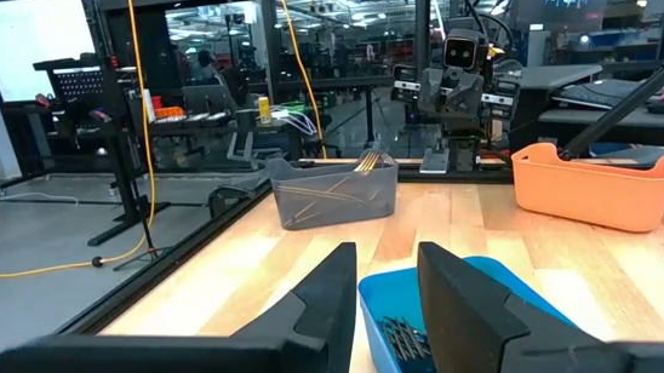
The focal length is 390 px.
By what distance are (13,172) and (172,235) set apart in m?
2.559

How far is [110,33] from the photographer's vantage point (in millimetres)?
3622

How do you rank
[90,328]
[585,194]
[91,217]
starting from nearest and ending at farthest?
[90,328] → [585,194] → [91,217]

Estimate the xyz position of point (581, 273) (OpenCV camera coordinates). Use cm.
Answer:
(27.5, 9.6, 41.8)

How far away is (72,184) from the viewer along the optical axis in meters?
4.165

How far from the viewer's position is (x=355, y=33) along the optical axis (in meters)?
3.476

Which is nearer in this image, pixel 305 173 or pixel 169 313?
pixel 169 313

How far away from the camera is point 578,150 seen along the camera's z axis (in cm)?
65.4

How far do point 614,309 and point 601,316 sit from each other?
2.0 cm

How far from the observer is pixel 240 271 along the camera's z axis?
1.596 feet

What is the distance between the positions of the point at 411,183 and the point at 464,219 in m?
0.191

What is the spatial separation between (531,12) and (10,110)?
4.647 meters

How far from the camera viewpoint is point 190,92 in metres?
2.442

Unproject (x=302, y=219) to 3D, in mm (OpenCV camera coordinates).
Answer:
(-44, 50, 591)

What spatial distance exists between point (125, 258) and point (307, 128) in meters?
1.414

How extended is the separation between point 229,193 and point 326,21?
3.158m

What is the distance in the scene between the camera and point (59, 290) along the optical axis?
2200mm

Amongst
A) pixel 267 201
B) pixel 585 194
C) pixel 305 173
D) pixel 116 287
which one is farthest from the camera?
pixel 267 201

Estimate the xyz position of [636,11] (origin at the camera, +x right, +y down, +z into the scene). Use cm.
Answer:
(247.5, -142.4, 306.1)

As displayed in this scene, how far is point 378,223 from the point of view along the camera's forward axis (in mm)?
587

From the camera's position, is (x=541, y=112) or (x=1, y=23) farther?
(x=1, y=23)

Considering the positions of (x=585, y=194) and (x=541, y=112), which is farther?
(x=541, y=112)

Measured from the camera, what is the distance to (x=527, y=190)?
57.5cm
